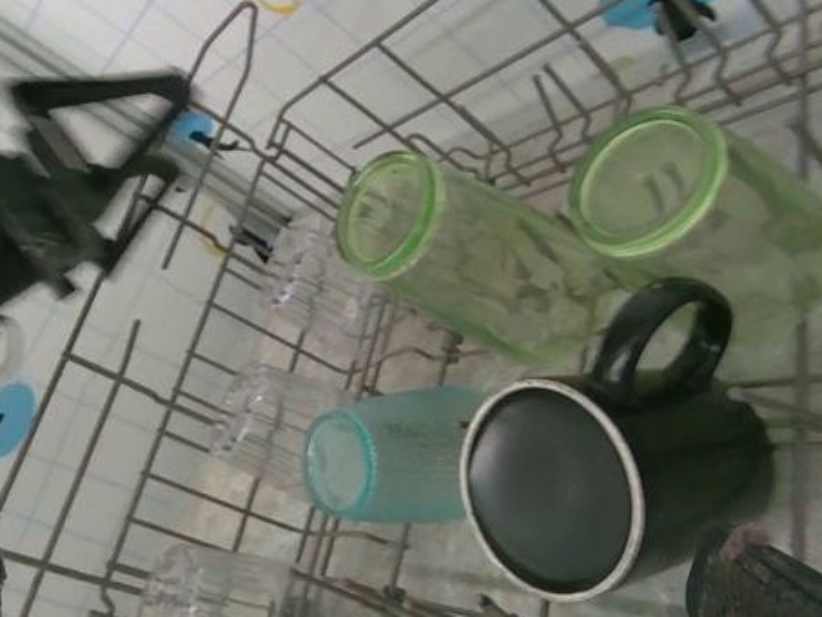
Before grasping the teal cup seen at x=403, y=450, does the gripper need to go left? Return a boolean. False
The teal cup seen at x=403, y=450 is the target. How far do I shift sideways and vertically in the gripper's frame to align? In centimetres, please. You'd move 3.2 centimetres right and 14.3 centimetres down.
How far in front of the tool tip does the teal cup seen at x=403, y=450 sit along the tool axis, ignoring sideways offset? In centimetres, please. Looks like 21.1 centimetres.
